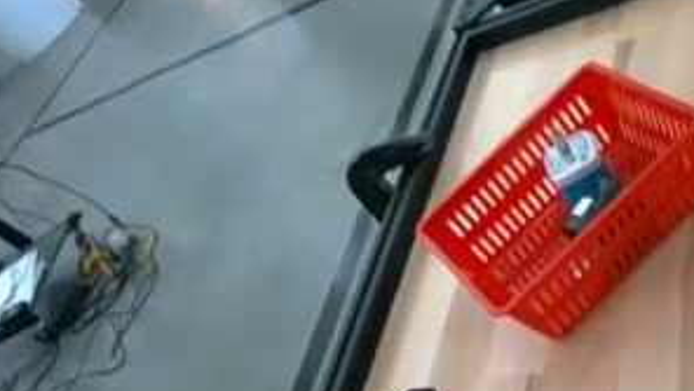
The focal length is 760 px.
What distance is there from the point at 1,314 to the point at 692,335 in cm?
303.4

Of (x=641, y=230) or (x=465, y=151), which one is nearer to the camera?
(x=641, y=230)

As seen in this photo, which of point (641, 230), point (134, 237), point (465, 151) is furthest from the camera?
point (134, 237)

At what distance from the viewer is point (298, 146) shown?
2.79m

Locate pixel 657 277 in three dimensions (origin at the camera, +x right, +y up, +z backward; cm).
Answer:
(17.8, -4.6, -41.1)

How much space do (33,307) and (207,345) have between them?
93.0 centimetres

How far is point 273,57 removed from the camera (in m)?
3.48

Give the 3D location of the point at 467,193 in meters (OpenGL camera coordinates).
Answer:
(0.075, 0.002, -0.465)

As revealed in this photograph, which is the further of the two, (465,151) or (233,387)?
(233,387)

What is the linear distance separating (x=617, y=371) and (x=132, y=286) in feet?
8.84

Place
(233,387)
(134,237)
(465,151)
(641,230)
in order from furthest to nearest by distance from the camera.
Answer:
(134,237)
(233,387)
(465,151)
(641,230)

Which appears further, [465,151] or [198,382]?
[198,382]

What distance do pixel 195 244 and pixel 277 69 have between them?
920mm

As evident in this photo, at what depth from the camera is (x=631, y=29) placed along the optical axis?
567mm

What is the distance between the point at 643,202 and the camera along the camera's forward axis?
38.8 cm

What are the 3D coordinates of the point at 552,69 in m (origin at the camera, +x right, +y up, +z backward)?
(0.161, 0.099, -0.589)

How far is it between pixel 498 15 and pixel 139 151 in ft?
10.64

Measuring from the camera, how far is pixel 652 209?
0.40 m

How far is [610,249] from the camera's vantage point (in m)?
0.40

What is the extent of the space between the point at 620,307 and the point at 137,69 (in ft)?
14.26

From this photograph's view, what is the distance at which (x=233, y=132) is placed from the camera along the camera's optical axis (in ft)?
10.55

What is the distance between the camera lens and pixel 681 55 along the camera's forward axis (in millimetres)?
512

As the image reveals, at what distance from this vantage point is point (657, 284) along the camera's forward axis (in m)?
0.41
